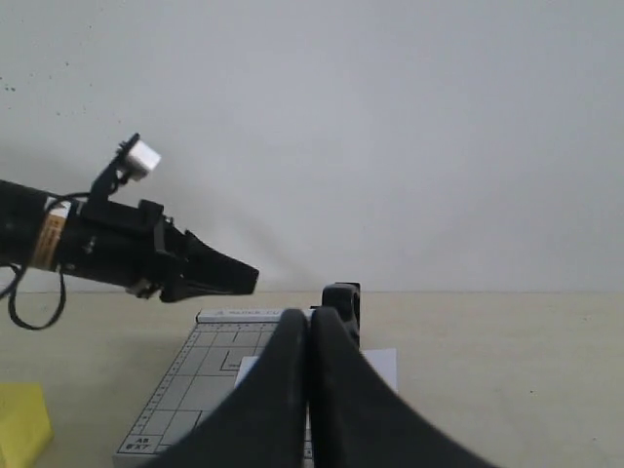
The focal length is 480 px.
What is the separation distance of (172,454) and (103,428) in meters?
0.469

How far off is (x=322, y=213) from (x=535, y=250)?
0.298 metres

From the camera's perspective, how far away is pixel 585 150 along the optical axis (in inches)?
24.31

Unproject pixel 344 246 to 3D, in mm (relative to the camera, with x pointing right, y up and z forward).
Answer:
(49, -47, 689)

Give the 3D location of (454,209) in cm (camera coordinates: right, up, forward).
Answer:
(19.7, 0.6, 65.7)

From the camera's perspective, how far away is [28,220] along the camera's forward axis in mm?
351

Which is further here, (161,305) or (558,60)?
(161,305)

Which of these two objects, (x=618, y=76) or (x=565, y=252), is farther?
(x=565, y=252)

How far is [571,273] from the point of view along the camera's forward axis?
67.1cm

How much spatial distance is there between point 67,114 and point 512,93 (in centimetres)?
58.7

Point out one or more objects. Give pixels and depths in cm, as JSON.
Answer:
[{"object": "cube", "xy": [20, 423], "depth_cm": 40.0}]

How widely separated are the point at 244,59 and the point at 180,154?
0.515 ft

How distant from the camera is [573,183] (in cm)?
63.2

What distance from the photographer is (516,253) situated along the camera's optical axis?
2.196 feet

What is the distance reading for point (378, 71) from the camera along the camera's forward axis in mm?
610

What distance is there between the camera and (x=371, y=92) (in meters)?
0.618

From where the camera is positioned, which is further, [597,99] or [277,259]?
[277,259]

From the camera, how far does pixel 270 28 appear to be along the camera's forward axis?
605 millimetres
